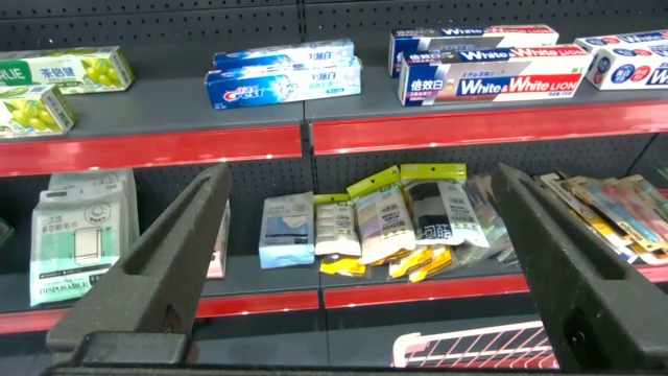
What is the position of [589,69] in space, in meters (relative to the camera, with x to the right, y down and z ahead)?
(0.369, -0.168, 0.501)

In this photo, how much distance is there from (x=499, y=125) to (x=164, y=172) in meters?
0.747

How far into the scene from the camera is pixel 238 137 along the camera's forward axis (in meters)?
0.421

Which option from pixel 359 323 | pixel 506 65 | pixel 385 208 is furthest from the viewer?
pixel 359 323

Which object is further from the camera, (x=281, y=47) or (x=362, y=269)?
(x=362, y=269)

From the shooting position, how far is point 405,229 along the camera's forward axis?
2.413ft

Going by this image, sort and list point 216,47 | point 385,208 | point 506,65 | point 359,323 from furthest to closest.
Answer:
point 359,323 → point 385,208 → point 216,47 → point 506,65

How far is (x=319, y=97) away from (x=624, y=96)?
1.339ft

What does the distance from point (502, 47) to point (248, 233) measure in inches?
25.48

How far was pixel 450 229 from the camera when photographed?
710mm

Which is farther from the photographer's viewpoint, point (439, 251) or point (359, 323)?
point (359, 323)

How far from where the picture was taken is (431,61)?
0.412 meters

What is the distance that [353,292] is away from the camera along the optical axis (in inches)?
28.74

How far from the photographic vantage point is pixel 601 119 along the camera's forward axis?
18.08 inches

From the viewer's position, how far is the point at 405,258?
0.730 metres

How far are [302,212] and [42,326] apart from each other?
0.577 metres

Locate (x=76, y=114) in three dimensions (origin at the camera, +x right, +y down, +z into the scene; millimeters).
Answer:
(-336, -93, 452)

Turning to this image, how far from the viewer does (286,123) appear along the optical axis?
0.426 m

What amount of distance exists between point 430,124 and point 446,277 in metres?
0.426

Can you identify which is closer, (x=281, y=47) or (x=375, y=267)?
(x=281, y=47)

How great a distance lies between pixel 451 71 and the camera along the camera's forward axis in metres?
0.414

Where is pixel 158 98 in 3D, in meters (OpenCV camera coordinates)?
(-0.242, -0.120, 0.478)

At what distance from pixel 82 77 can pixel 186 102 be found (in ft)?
0.504
